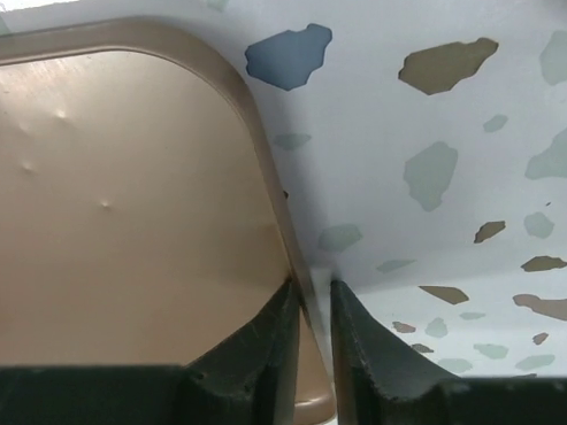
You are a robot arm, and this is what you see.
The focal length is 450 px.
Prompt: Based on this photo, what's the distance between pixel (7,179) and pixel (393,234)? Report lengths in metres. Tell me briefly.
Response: About 0.101 meters.

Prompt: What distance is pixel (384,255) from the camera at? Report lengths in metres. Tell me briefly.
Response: Maybe 0.134 meters.

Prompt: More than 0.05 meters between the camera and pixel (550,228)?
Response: Yes

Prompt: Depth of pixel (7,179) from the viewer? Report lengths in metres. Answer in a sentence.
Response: The camera is 0.117 meters from pixel (7,179).

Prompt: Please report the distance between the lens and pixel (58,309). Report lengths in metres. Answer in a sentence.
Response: That's 0.158 meters.

